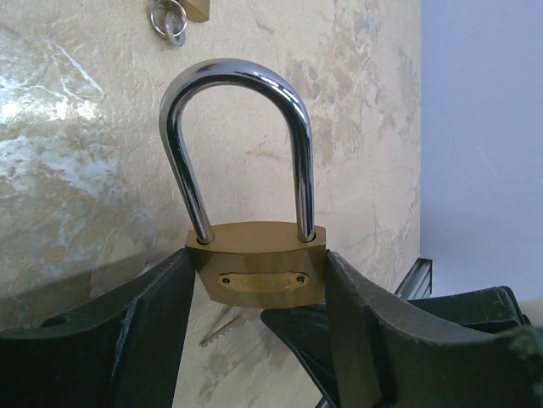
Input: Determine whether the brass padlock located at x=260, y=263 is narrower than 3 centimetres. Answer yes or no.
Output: No
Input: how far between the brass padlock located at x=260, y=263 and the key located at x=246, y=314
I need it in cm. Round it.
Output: 9 centimetres
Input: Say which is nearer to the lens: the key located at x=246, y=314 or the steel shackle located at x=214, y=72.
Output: The steel shackle
